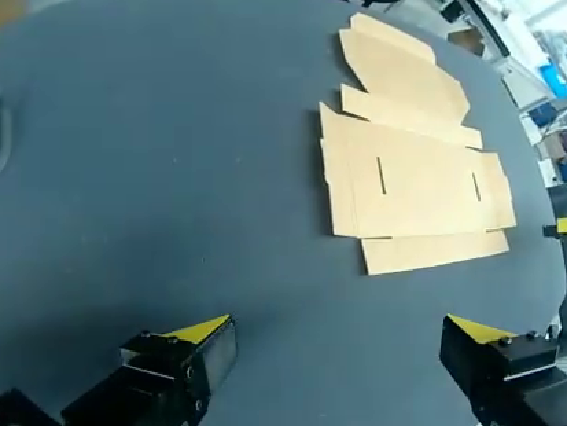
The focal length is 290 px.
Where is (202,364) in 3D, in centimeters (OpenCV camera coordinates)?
(-2.8, 4.8, 8.3)

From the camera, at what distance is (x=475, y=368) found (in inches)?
2.47

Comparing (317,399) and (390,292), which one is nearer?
(317,399)

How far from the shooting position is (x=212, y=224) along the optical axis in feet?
0.76

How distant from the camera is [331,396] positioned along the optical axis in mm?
220

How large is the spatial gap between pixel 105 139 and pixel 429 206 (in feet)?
1.17

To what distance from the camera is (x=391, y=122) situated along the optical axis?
0.33 metres

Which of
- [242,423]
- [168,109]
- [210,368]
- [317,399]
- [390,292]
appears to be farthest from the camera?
[390,292]

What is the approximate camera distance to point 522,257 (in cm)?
38.6

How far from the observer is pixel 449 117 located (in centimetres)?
38.9

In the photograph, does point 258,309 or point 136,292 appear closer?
point 136,292

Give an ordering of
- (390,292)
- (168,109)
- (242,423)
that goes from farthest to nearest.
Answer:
(390,292) → (168,109) → (242,423)

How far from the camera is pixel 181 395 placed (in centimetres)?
6.8

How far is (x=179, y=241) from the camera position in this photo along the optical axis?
0.22 meters

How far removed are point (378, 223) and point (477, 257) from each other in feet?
0.59

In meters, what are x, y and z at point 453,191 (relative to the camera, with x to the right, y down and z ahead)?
(0.230, -0.031, 0.344)

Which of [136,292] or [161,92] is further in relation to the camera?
[161,92]

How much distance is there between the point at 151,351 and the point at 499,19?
178.6 cm

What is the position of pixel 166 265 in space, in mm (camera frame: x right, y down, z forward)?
(-92, 39, 210)

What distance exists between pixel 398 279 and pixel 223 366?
0.23m

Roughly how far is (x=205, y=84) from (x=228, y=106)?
0.117 feet

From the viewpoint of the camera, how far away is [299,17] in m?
0.33

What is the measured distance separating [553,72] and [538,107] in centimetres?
213.3
